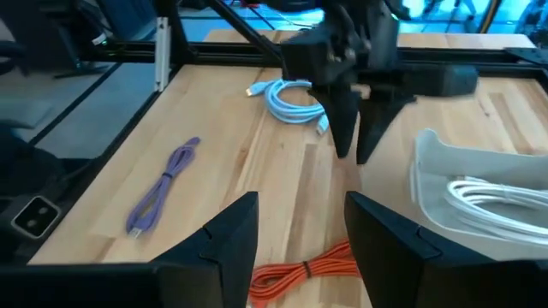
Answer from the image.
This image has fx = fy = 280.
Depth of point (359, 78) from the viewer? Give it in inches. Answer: It's 10.3 inches away.
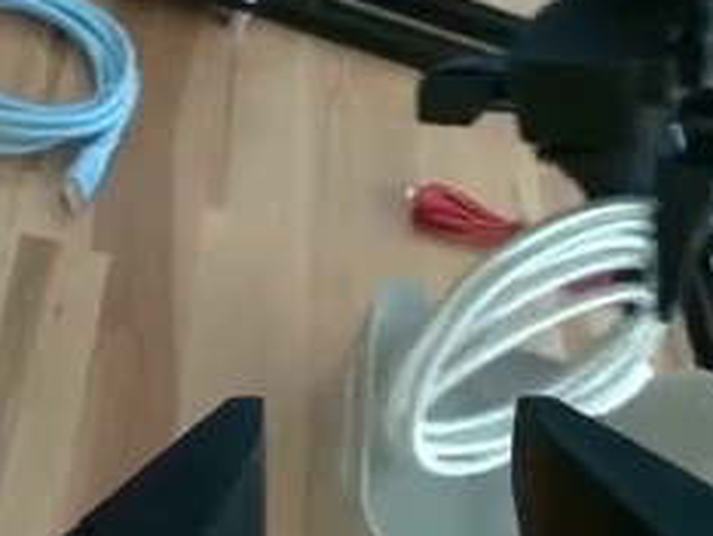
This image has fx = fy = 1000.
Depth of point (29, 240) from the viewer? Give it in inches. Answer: It's 18.7 inches away.
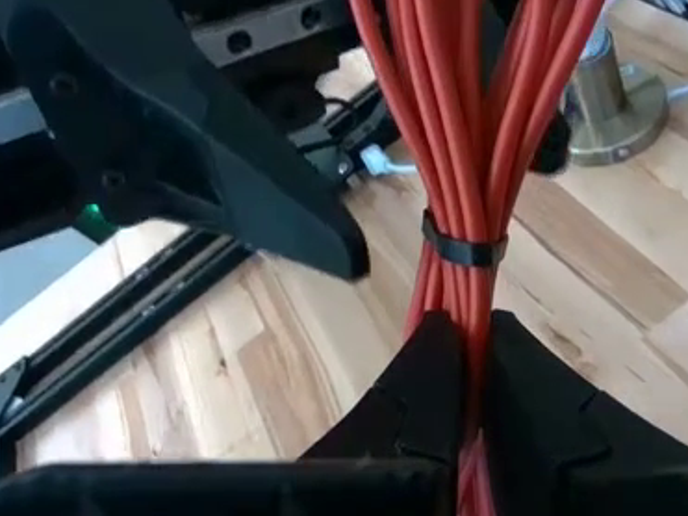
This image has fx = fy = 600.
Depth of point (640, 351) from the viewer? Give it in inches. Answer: It's 14.2 inches away.
